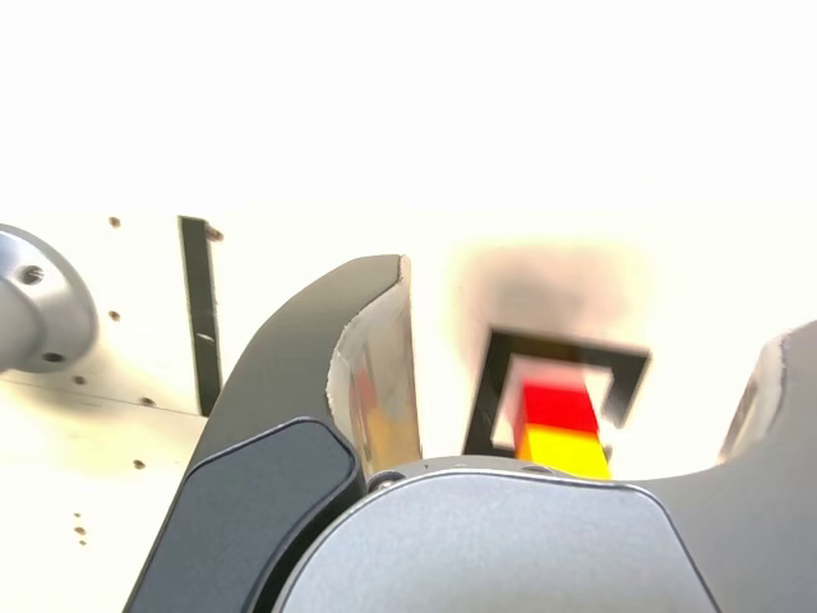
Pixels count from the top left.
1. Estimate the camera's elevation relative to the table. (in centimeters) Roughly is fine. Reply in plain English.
It's 27 centimetres up.
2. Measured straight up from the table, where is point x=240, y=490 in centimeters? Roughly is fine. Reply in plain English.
It's 22 centimetres up.
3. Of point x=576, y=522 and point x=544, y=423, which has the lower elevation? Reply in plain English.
Point x=544, y=423 is lower.
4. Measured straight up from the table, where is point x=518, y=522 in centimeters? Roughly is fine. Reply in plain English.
It's 23 centimetres up.
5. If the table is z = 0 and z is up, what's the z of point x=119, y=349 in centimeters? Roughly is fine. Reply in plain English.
Its height is 0 centimetres.
